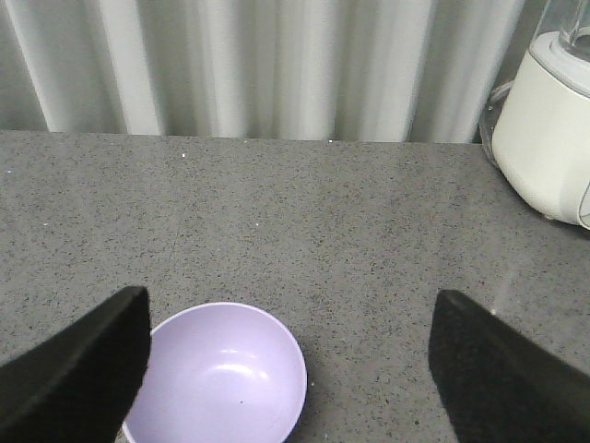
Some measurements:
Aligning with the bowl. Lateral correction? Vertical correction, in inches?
left by 2.1 inches; down by 7.8 inches

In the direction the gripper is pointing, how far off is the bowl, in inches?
about 8.1 inches

